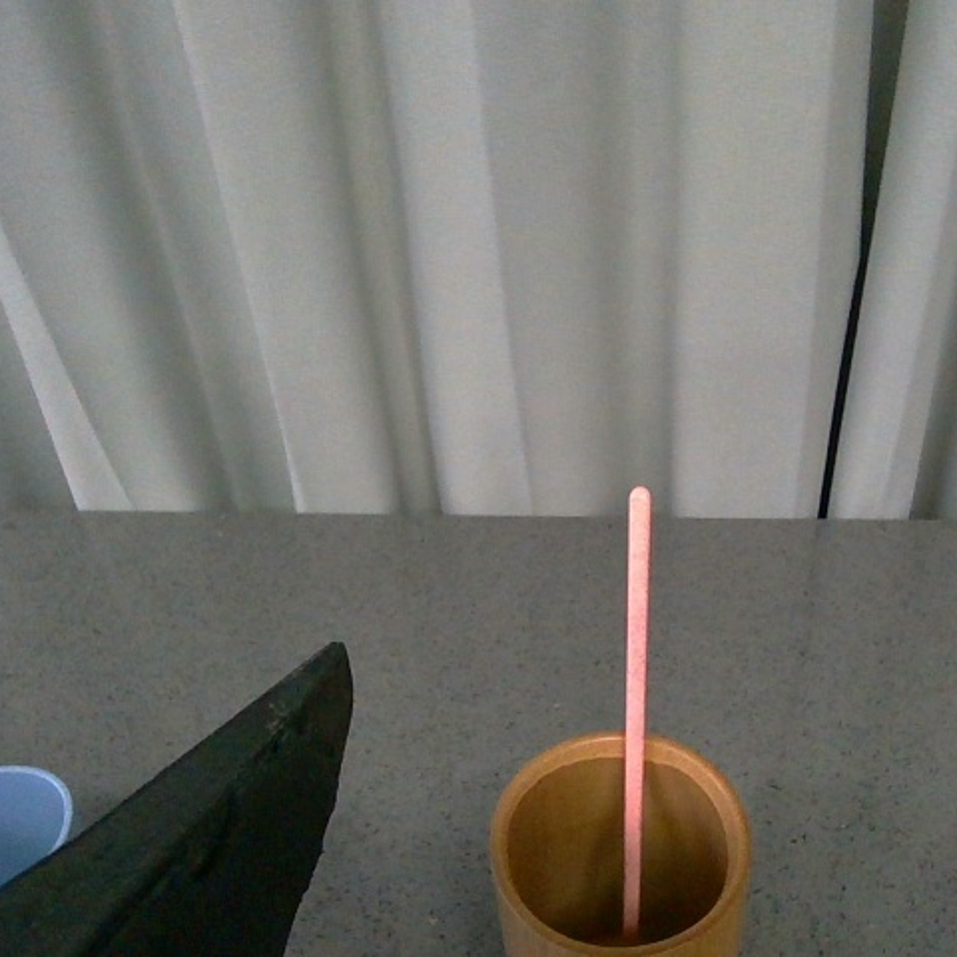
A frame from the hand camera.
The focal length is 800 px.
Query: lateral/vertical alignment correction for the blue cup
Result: 0.228 meters to the left and 0.182 meters down to line up with the blue cup.
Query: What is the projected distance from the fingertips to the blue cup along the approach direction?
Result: The blue cup: 0.119 meters.
